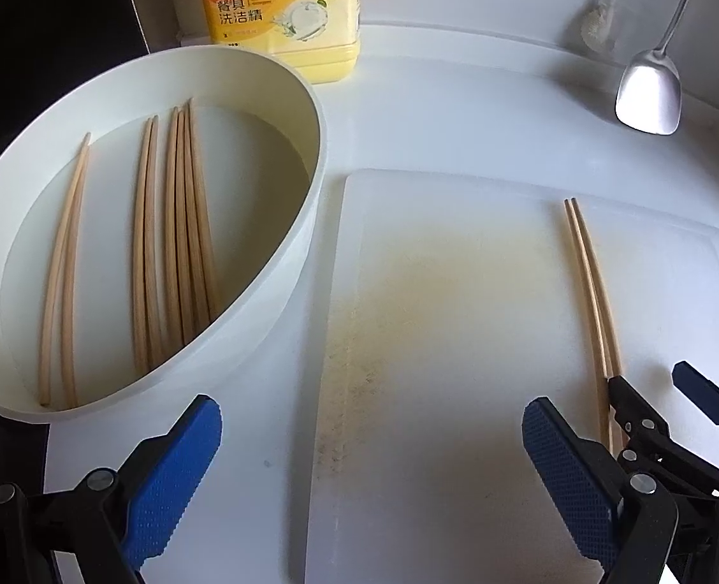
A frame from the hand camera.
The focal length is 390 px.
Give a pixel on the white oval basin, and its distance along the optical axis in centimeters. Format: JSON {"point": [301, 221], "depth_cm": 16}
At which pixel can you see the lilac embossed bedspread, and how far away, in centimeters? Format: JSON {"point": null, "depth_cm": null}
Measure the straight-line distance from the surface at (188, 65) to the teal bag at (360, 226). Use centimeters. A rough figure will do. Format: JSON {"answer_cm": null}
